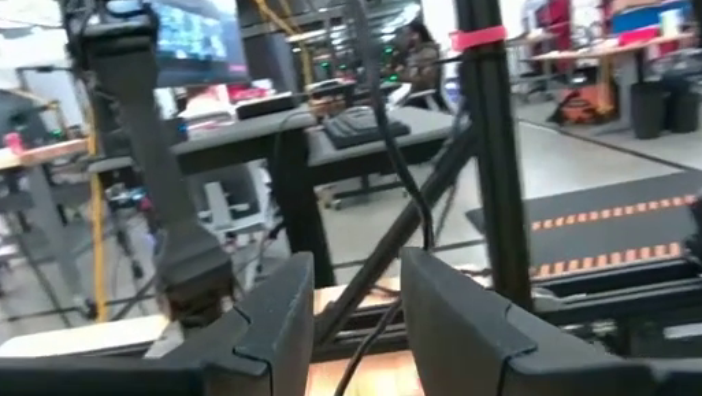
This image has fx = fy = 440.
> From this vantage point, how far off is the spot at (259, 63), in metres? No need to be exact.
The camera is 1.4m from the spot at (259, 63).
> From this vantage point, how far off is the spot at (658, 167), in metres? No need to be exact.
The camera is 3.1m from the spot at (658, 167).
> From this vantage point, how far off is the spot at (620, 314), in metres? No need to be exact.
The camera is 0.5m from the spot at (620, 314).
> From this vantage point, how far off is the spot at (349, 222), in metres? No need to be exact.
The camera is 3.2m from the spot at (349, 222).
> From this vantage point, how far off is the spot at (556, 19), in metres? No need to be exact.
The camera is 4.9m from the spot at (556, 19).
